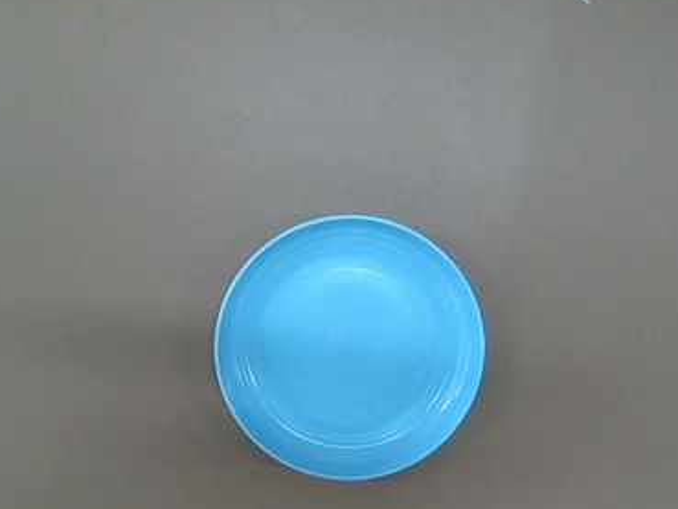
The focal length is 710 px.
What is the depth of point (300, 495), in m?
0.56
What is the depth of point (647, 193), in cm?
53.0
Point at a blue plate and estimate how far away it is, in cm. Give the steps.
Location: (350, 348)
Edges: (215, 347), (484, 347)
Apparent span = 484 - 215 = 269 px
Real span ≈ 19.6 cm
Depth = focal length × real span / apparent span = 710 × 19.6 / 269 = 51.7 cm
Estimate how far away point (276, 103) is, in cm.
52.0
